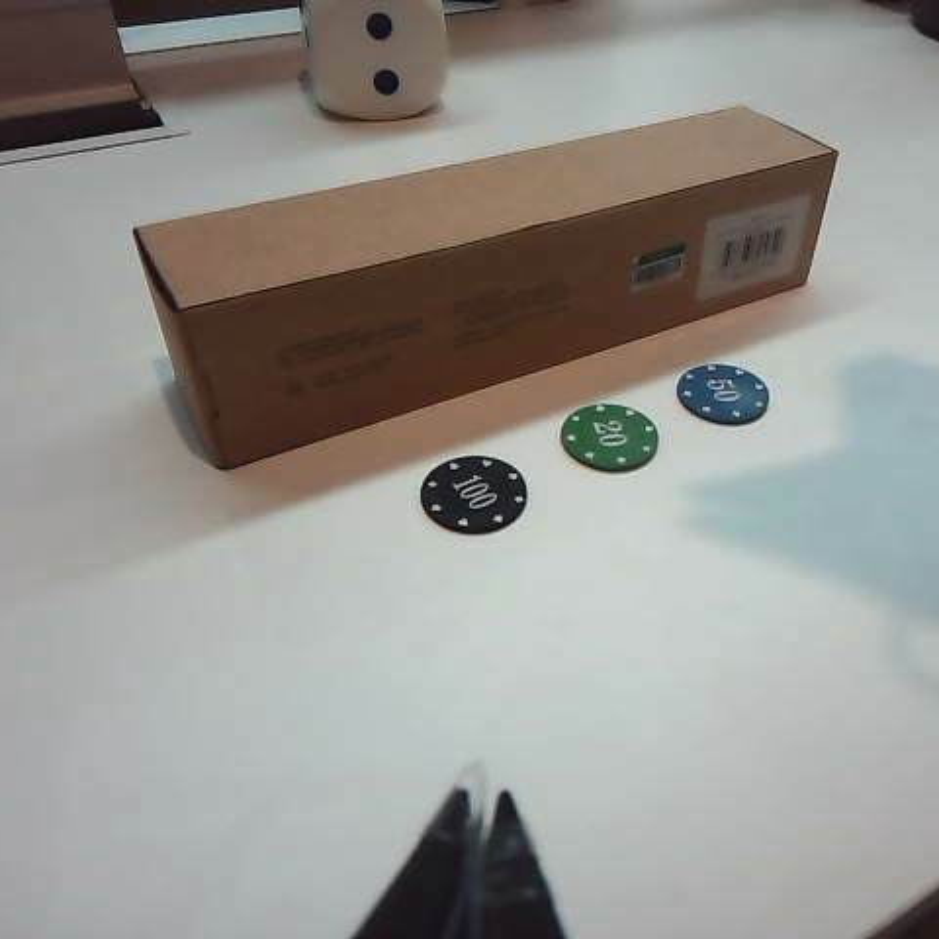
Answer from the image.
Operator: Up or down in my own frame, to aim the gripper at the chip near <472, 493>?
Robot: down
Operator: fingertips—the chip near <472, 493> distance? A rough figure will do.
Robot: 0.23 meters
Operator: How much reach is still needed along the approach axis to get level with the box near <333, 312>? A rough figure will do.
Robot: 0.23 meters
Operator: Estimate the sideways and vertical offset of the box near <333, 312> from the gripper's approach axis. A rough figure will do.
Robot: 0.07 meters to the left, 0.02 meters down
